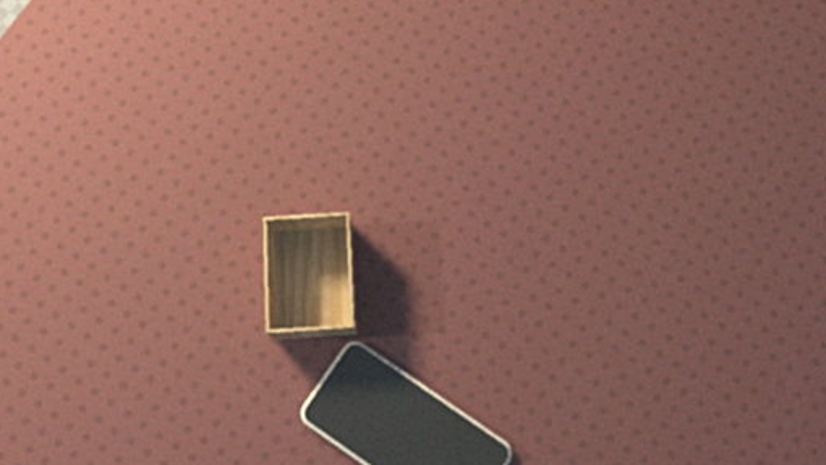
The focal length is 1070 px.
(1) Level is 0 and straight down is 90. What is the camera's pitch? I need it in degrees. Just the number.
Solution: 78
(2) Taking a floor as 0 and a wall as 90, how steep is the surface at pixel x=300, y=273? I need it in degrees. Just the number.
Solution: 0
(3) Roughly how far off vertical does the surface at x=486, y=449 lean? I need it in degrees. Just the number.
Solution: 90
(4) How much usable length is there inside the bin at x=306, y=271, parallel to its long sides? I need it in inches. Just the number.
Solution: 3
